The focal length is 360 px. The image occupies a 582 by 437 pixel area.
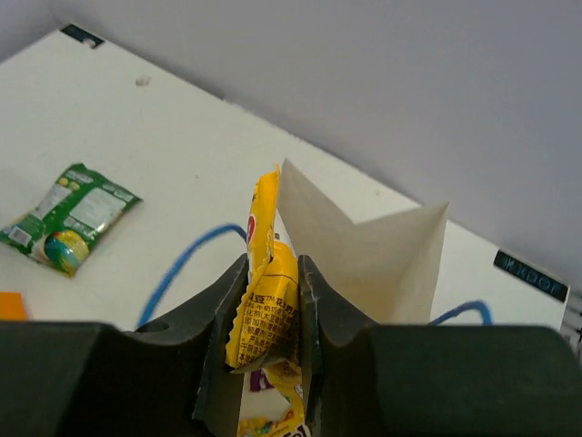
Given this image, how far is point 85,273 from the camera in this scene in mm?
510

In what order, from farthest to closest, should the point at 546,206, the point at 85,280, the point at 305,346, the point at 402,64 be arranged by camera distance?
the point at 85,280 > the point at 546,206 > the point at 402,64 > the point at 305,346

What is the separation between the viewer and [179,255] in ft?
1.74

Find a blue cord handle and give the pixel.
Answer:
(177, 264)

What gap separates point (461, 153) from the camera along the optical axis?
1.607ft

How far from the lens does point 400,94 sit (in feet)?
1.57

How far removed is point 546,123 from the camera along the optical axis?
39.7cm

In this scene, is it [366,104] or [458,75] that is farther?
[366,104]

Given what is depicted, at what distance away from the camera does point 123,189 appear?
1.856 feet

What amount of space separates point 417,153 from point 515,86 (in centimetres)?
16.3

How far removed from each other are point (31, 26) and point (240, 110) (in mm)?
523

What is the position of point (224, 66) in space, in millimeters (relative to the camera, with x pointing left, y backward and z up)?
(120, -634, 282)

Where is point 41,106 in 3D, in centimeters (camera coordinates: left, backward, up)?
(47.0, -66.2, 21.9)

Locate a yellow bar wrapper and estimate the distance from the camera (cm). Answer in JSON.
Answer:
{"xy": [264, 319], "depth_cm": 10.1}

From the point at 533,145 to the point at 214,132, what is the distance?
1.616 ft

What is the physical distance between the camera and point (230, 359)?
93mm

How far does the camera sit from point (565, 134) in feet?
1.29

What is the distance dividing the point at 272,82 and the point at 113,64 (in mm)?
372

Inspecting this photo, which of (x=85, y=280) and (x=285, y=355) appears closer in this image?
(x=285, y=355)
